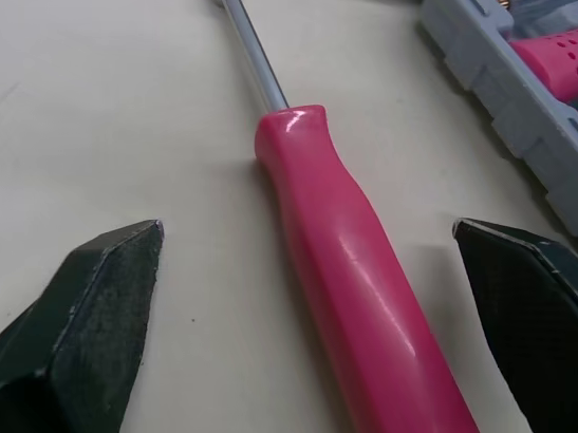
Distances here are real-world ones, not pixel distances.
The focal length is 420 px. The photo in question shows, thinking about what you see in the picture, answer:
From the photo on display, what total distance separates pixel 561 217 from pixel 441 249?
0.038m

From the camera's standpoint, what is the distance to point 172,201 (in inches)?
4.24

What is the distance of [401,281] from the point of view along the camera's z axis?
0.086 metres

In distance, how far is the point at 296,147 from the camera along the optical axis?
9.8 centimetres

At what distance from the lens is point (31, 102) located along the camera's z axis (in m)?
0.123

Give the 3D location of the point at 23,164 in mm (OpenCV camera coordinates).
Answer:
(-73, -14, 114)

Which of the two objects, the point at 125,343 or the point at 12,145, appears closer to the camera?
the point at 125,343

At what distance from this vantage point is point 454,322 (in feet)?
0.326

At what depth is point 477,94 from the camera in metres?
0.126

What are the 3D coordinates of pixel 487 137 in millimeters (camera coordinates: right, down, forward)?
(61, -24, 125)

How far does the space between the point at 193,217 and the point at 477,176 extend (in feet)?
0.265

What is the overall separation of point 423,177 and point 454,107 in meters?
0.030

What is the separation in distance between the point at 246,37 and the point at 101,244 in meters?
0.083

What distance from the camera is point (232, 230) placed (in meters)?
0.104

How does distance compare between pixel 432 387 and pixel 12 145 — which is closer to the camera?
pixel 432 387

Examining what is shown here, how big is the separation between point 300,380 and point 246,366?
12 millimetres

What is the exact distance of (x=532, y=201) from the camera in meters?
0.117

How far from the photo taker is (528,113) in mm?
112

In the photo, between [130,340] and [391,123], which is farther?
[391,123]

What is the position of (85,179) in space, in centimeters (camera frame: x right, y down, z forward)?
(-5.5, -1.0, 11.1)

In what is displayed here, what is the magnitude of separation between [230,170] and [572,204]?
93 mm
